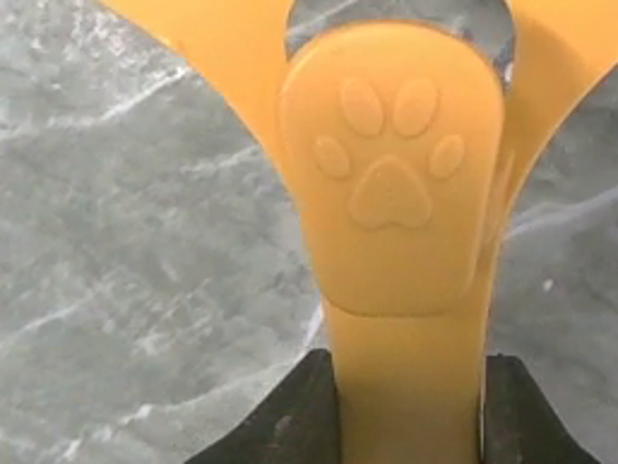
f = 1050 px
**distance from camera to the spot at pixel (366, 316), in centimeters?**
Approx. 11.5 cm

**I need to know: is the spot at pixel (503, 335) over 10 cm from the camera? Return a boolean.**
True

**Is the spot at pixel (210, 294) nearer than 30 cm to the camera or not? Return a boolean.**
True

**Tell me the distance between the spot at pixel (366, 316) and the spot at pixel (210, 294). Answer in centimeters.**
Approx. 8.5 cm

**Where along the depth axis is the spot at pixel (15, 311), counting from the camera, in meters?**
Approx. 0.201 m

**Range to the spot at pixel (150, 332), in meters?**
Approx. 0.199 m

